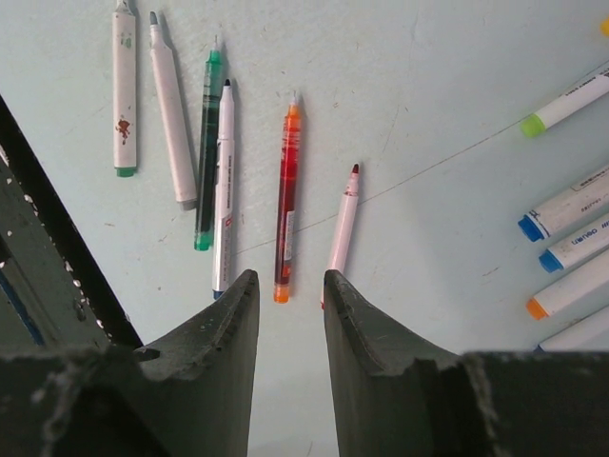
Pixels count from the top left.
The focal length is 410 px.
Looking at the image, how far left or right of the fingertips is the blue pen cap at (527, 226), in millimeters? I'd say 120 mm to the right.
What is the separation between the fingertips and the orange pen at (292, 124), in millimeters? Roughly 104 mm.
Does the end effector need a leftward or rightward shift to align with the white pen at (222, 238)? The answer is left.
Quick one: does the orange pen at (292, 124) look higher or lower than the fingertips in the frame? In the frame, the orange pen at (292, 124) appears higher than the fingertips.
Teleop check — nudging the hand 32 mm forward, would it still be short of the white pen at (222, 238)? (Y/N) Y.
